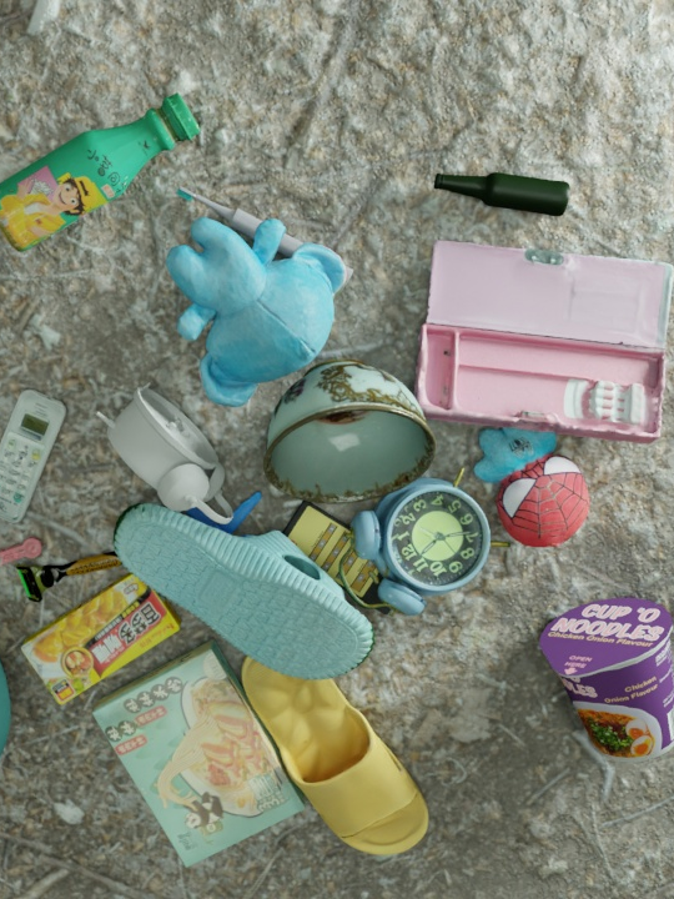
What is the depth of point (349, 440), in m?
1.036
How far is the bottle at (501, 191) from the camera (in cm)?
108.2
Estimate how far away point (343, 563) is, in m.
1.145
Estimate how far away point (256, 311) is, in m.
1.020
